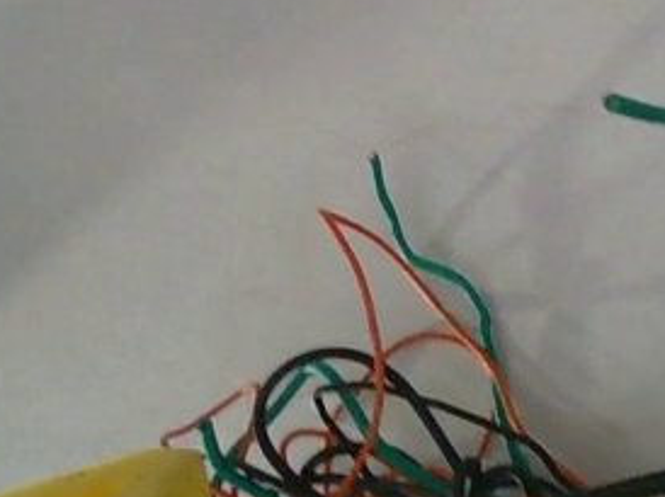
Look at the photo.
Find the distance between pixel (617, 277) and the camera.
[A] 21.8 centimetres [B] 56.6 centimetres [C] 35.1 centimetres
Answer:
A
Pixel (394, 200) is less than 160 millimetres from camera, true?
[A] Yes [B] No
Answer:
B
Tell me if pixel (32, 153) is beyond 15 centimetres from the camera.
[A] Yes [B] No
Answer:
A
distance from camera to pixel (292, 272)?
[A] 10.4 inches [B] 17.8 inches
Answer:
A
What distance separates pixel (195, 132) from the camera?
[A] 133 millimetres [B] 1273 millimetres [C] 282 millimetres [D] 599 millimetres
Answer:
C
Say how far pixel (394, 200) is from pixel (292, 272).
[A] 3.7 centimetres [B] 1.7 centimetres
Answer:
A
